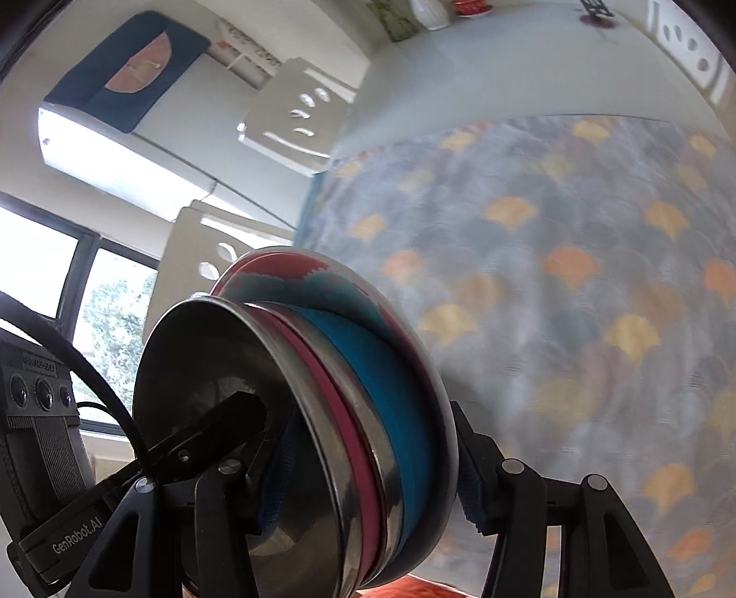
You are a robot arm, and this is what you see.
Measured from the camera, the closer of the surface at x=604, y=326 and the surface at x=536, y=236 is the surface at x=604, y=326.
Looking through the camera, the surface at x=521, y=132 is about three hundred sixty-one millimetres away.
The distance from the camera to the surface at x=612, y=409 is one hundred ninety-one millimetres.
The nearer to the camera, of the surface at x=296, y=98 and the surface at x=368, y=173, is the surface at x=368, y=173.
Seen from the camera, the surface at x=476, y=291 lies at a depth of three hundred twenty-six millimetres.
